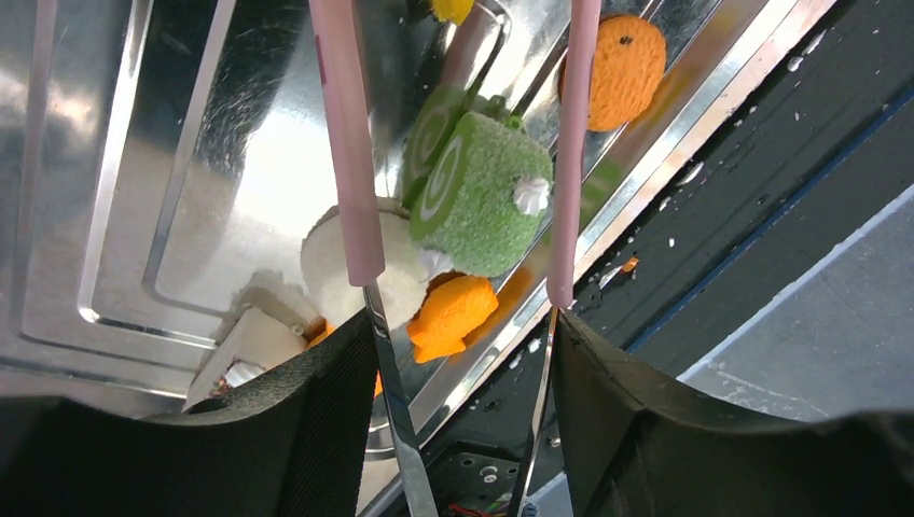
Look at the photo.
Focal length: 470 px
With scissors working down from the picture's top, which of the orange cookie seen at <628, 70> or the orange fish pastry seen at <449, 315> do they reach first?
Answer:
the orange cookie
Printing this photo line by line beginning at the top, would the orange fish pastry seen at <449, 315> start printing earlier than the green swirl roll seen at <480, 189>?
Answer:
no
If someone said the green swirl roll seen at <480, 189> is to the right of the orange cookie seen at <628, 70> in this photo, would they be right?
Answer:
no
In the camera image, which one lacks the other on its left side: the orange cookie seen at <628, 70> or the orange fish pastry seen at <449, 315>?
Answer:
the orange fish pastry
